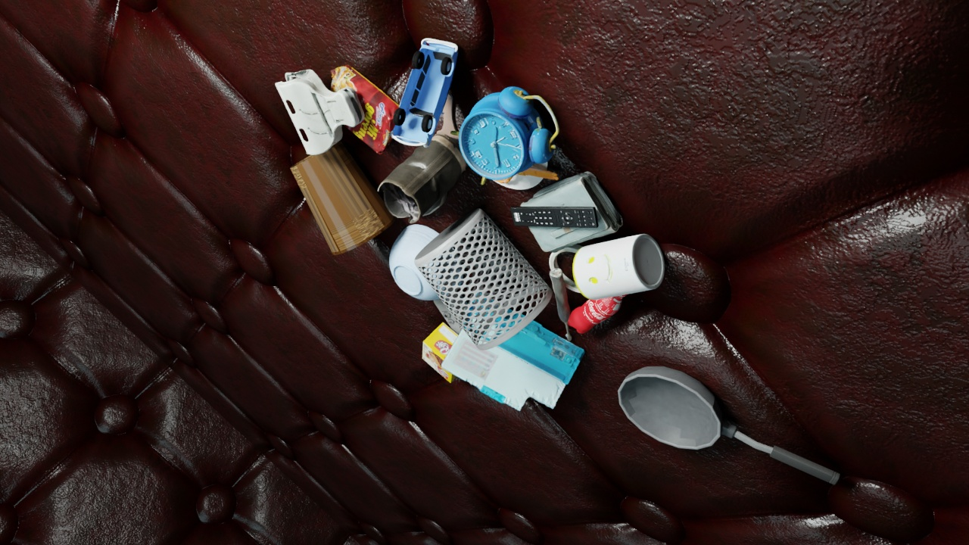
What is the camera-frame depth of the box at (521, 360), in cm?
129.1
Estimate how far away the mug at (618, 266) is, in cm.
100.6
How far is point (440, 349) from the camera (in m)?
1.389
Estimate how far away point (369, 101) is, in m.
1.099
